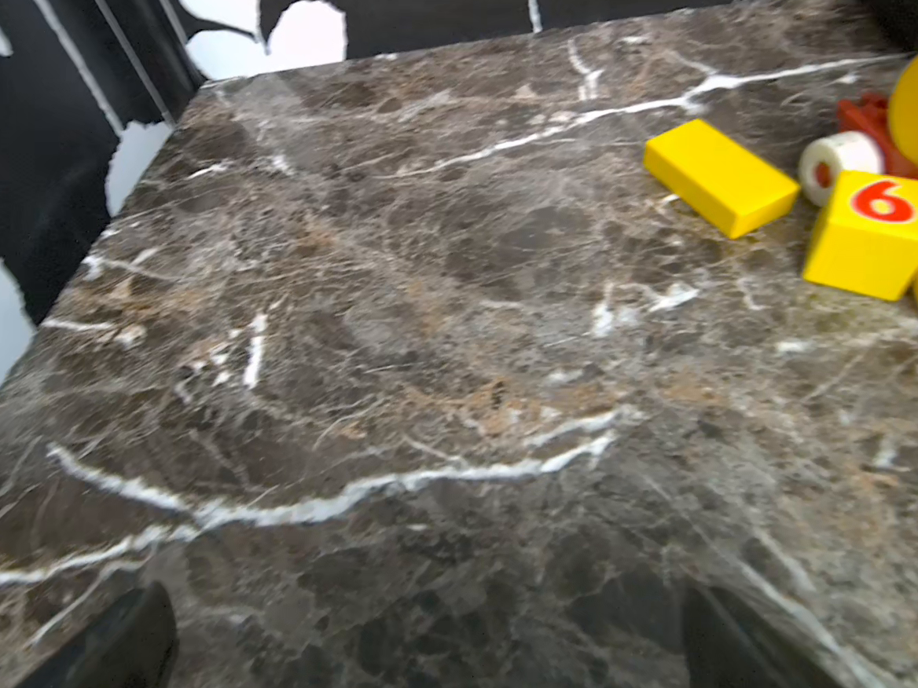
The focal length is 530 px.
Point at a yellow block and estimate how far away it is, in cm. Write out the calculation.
Pixel: (732, 188)
Edges: (654, 137), (775, 218)
Apparent span = sqrt((775 - 654)**2 + (218 - 137)**2) = 146 px
Actual span ~ 6.2 cm
Depth = focal length * actual span / apparent span = 530 * 6.2 / 146 = 22.5 cm
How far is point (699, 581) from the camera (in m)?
0.148
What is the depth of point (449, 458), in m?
0.186
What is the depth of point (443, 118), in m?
0.322
